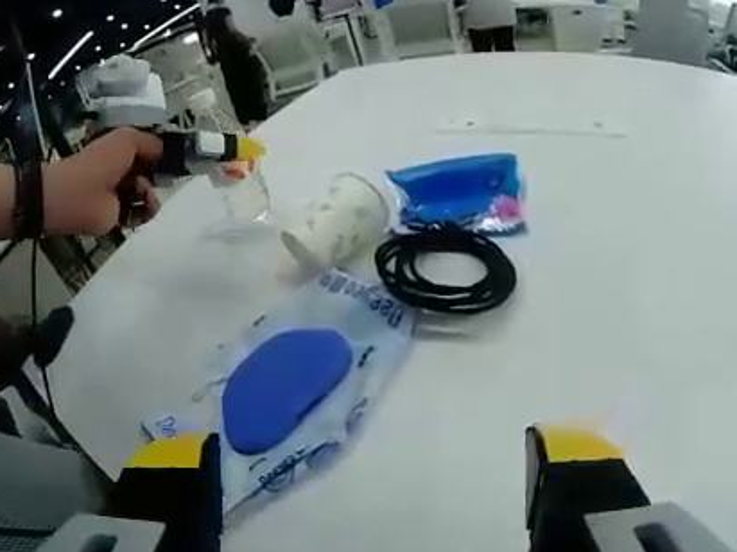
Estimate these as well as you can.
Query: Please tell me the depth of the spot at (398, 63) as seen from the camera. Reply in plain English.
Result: Depth: 1013mm.
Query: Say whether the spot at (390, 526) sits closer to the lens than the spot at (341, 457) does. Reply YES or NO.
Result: YES
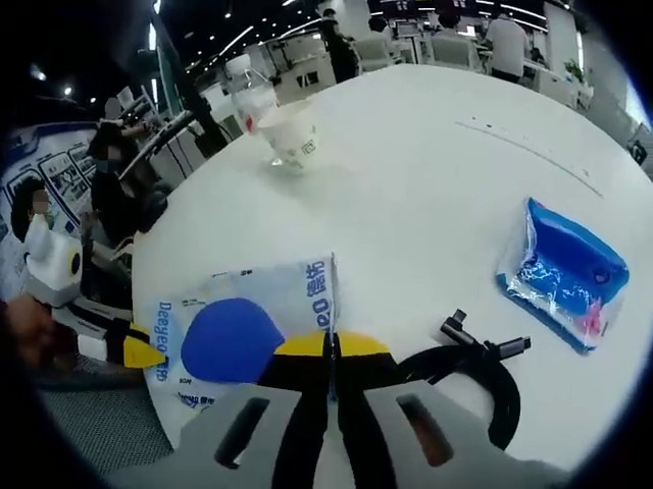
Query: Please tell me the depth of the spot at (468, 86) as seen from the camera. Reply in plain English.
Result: Depth: 383mm.
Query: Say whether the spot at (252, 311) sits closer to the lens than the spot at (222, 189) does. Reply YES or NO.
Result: YES
